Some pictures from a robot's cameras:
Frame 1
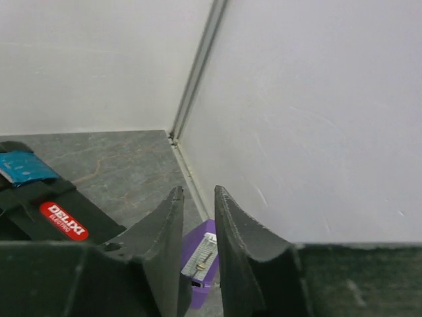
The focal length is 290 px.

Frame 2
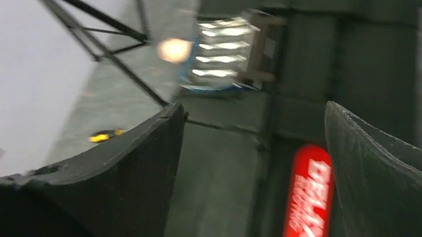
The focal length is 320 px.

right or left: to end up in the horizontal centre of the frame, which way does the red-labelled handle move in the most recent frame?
left
